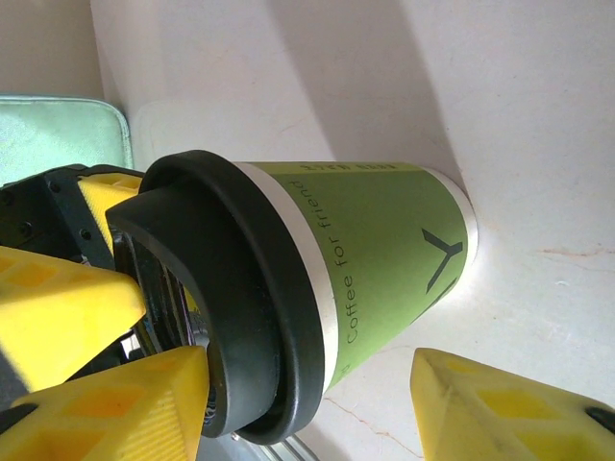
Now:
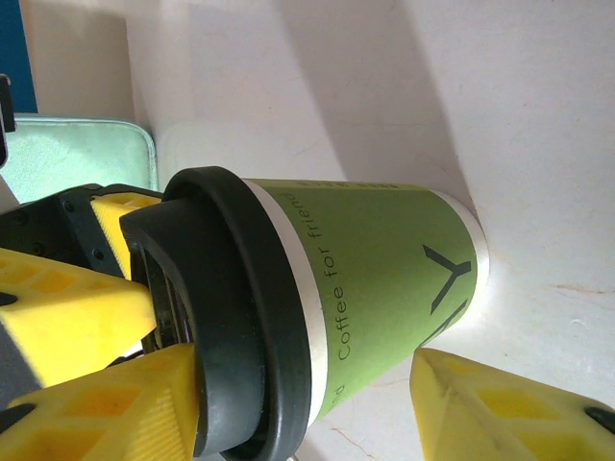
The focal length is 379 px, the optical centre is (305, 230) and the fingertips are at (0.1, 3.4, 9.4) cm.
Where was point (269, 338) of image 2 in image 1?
[287, 332]
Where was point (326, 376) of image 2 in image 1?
[336, 360]
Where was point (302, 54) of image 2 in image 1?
[285, 26]
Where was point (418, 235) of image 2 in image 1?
[417, 219]
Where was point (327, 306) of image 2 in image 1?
[338, 295]
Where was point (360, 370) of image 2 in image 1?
[364, 349]
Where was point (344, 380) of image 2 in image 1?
[350, 360]
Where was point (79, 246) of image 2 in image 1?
[66, 226]
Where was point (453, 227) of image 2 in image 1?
[447, 208]
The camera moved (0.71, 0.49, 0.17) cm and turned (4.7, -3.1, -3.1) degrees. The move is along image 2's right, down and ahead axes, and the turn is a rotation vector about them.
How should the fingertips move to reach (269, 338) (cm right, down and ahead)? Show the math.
Same point in image 1: (287, 332)
Lens distortion: small
Without the rotation = (287, 332) rotated by (-4.7, 3.1, 3.1) degrees = (301, 365)
Disparity in x = 301 - 269 = 32 px
Pixels from centre = 301 - 305 = -4 px
Depth = (focal length * move right - pixels from centre * move ahead) / disparity = (379 * 0.71 - (-4) * 0.17) / 32 = (269.09 - (-0.68)) / 32 = 269.77 / 32 = 8.4 cm
Right of the camera = (x - centre x) * depth / focal length = (269 - 305) * 8.4 / 379 = -0.8 cm
Down from the camera = (y - centre y) * depth / focal length = (338 - 230) * 8.4 / 379 = 2.4 cm
From the fingertips = (right, down, depth) - fingertips = (-0.8, 2.4, 8.4) - (0.1, 3.4, 9.4) = (-0.9, -1.0, -1.0) cm
Between the fingers? maybe
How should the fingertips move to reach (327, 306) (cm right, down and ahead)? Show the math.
Same point in image 1: (338, 295)
Lens distortion: small
Without the rotation = (338, 295) rotated by (-4.7, 3.1, 3.1) degrees = (355, 330)
Disparity in x = 355 - 327 = 28 px
Pixels from centre = 355 - 305 = 50 px
Depth = (focal length * move right - pixels from centre * move ahead) / disparity = (379 * 0.71 - 50 * 0.17) / 28 = (269.09 - 8.5) / 28 = 260.59 / 28 = 9.3 cm
Right of the camera = (x - centre x) * depth / focal length = (327 - 305) * 9.3 / 379 = 0.5 cm
Down from the camera = (y - centre y) * depth / focal length = (306 - 230) * 9.3 / 379 = 1.9 cm
From the fingertips = (right, down, depth) - fingertips = (0.5, 1.9, 9.3) - (0.1, 3.4, 9.4) = (0.4, -1.5, -0.1) cm
Between the fingers? maybe
